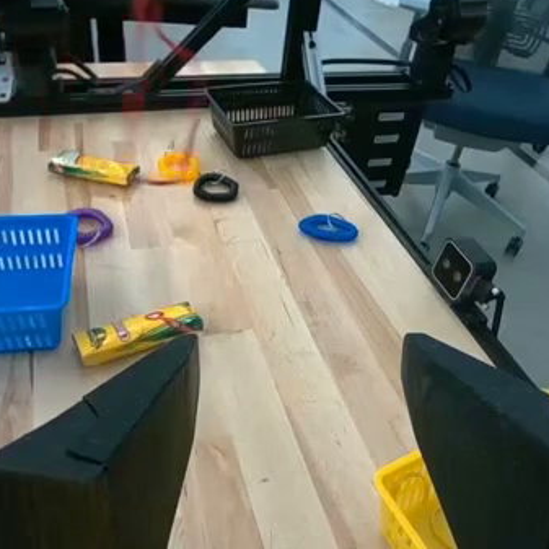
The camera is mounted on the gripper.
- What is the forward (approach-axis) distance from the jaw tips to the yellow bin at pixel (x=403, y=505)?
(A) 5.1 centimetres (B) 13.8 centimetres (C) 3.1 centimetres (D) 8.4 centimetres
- (B) 13.8 centimetres
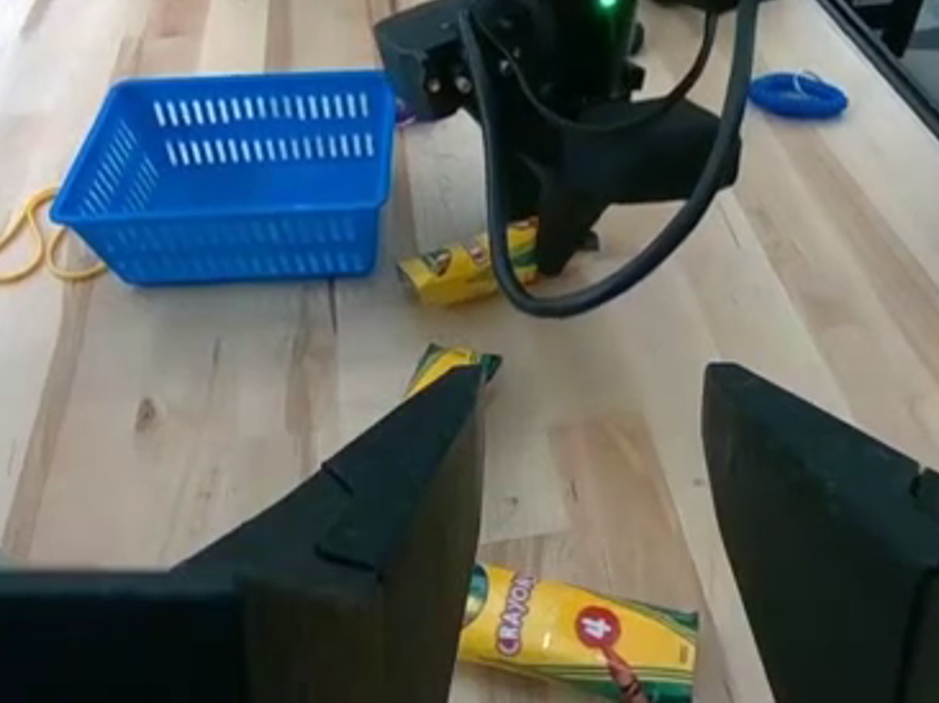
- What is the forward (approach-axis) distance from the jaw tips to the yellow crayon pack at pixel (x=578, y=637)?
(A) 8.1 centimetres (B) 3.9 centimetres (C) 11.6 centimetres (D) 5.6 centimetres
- (C) 11.6 centimetres
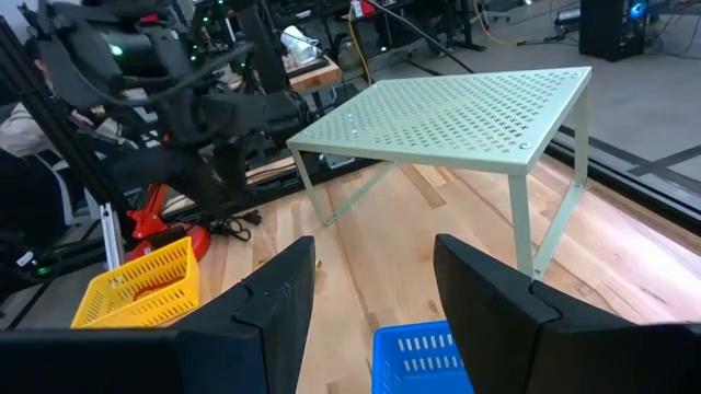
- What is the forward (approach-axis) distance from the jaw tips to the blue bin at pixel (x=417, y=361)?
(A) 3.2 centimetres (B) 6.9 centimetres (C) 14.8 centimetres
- (C) 14.8 centimetres
